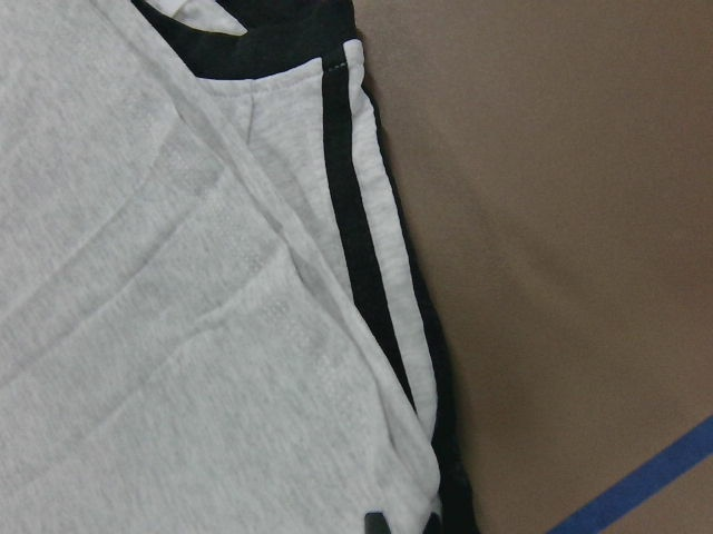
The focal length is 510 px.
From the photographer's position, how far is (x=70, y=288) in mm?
225

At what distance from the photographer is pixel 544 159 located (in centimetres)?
19.1

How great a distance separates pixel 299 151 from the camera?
20.6 cm

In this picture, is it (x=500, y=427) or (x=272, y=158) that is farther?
(x=272, y=158)

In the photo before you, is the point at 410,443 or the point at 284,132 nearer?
the point at 410,443

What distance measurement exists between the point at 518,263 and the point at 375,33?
4.24 inches

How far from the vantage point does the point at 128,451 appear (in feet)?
0.696

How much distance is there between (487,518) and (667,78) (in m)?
0.172

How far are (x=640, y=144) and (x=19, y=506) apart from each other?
0.949 ft

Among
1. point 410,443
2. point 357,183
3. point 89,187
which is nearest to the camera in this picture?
point 410,443

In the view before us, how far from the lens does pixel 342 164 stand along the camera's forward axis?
20.4 cm

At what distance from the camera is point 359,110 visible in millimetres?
205

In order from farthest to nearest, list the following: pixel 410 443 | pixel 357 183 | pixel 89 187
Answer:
pixel 89 187, pixel 357 183, pixel 410 443

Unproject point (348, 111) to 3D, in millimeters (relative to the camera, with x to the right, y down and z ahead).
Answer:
(-4, -61, 206)

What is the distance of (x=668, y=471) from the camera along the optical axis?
0.175 m

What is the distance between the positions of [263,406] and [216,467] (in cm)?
3.1

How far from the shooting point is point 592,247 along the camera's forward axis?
0.185 meters

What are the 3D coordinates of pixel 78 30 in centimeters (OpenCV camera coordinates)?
(-12.6, -10.7, 23.2)

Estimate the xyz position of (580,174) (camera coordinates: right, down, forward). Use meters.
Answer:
(0.081, -0.033, 0.188)

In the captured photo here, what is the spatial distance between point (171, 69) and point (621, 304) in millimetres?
203

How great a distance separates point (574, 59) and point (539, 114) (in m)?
0.024

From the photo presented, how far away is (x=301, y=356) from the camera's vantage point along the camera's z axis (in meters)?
0.199
